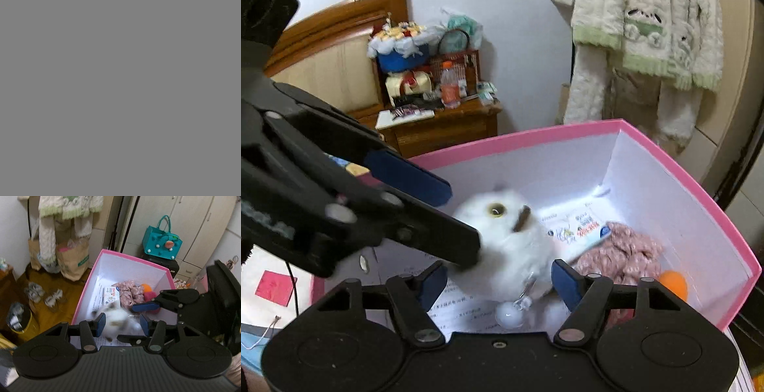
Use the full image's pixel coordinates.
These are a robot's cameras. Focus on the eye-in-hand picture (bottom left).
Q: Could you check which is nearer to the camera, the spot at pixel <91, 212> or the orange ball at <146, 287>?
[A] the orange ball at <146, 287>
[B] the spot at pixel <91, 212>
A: A
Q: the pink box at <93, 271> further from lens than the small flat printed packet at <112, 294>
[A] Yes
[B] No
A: B
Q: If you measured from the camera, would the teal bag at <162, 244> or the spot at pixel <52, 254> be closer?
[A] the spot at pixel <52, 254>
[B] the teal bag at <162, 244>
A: A
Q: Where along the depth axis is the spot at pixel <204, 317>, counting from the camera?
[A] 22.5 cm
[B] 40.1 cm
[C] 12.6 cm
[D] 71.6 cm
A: C
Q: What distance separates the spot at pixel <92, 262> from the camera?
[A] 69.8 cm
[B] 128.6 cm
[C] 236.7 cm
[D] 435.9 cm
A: B
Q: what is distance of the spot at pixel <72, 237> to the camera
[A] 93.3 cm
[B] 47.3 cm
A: A
